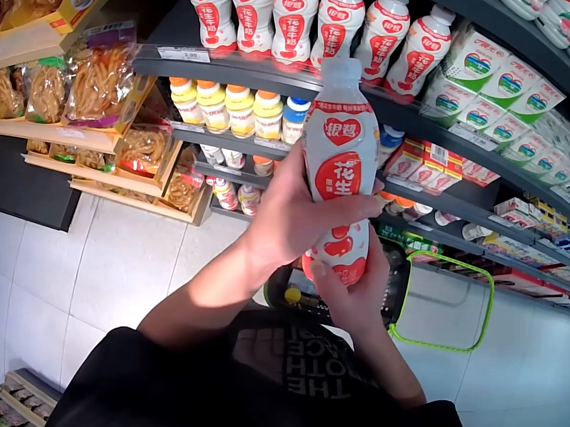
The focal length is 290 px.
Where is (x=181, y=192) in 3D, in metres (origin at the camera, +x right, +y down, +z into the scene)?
(-0.460, -0.099, 1.260)

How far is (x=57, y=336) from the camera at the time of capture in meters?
1.11

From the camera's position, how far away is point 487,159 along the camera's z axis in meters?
0.49

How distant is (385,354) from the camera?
30.9 centimetres

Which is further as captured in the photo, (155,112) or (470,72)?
(155,112)

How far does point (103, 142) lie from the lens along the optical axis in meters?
0.55

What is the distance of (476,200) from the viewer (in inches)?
28.09

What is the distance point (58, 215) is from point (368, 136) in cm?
155.3

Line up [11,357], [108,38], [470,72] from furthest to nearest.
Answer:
[11,357]
[108,38]
[470,72]

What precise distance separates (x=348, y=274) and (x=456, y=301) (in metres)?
1.45

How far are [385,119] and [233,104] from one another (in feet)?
1.07

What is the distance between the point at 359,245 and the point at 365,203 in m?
0.05

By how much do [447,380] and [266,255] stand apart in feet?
5.23

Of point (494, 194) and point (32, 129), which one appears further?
point (494, 194)

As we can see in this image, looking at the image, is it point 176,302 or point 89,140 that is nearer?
point 176,302

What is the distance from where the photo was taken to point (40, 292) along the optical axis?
1156mm

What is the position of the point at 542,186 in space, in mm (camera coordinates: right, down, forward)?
(572, -78, 460)

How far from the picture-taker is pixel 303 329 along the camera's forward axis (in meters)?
0.37

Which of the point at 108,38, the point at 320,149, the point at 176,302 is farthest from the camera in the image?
the point at 108,38

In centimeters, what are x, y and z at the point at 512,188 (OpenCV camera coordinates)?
(77.6, -10.3, 77.3)

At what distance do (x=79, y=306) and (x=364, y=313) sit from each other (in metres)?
1.54

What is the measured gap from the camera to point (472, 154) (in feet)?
1.65

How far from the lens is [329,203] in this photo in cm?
23.4
